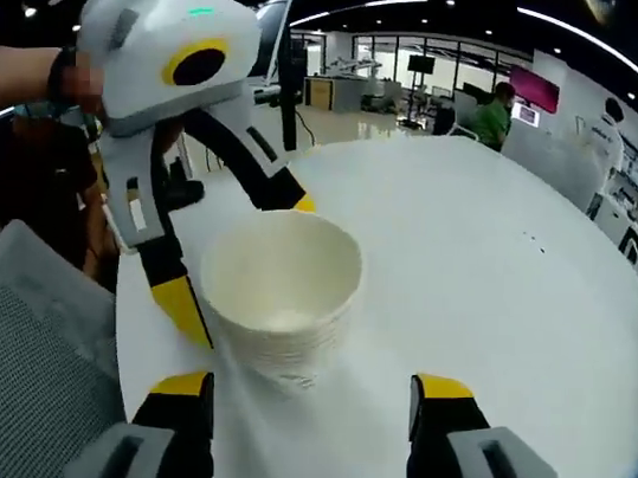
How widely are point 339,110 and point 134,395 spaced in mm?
4630

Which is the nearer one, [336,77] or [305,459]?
[305,459]

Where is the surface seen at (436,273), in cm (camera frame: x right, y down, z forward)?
(13.6, 3.9, 26.3)

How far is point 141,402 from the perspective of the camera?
132mm

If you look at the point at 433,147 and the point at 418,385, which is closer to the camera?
the point at 418,385

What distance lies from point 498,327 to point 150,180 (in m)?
0.324

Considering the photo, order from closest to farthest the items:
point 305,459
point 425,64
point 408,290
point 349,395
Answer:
point 305,459
point 349,395
point 408,290
point 425,64

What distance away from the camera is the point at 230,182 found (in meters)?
0.414

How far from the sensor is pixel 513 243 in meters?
0.321

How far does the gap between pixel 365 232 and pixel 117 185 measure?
0.275 metres

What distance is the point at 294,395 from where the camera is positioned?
0.524 ft

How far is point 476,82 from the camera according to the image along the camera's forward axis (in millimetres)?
2981

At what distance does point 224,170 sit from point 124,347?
37.7 cm

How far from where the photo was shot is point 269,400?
0.509ft

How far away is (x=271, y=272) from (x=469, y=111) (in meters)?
2.285

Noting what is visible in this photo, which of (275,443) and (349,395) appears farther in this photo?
(349,395)

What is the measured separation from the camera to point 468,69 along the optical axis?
2976mm

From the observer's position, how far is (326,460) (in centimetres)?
12.0

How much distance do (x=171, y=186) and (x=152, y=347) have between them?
284mm

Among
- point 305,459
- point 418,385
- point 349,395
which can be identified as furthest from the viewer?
point 349,395

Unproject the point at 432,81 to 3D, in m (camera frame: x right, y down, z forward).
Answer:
(2.064, -2.885, 3.497)

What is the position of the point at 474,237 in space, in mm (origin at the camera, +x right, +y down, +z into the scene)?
(234, -6, 324)

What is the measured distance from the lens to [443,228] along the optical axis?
334 mm
